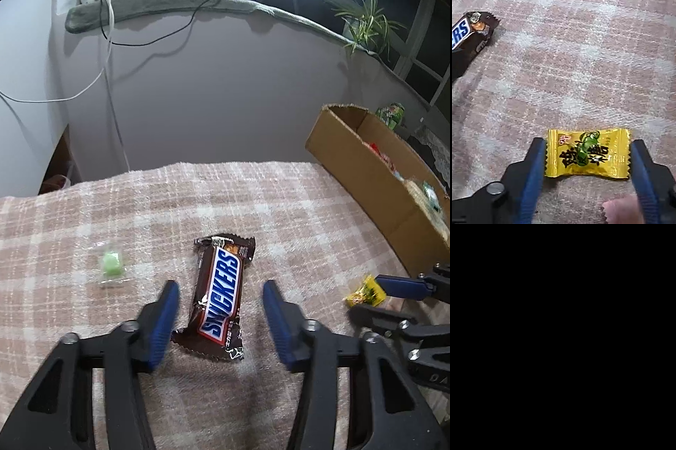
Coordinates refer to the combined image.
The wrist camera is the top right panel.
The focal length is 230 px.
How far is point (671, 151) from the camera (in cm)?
12.1
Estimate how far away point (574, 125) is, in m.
0.133
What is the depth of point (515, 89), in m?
0.146
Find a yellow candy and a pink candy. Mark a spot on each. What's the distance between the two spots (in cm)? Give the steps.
Yellow candy: at (588, 154), depth ≈ 11.7 cm
Pink candy: at (623, 215), depth ≈ 10.9 cm
Offset in the image plane ≈ 3.9 cm
Depth offset = 11.7 − 10.9 = 0.8 cm
Distance = √(offset in the image plane² + depth offset²) = √(3.9² + 0.8²) = 4.0 cm
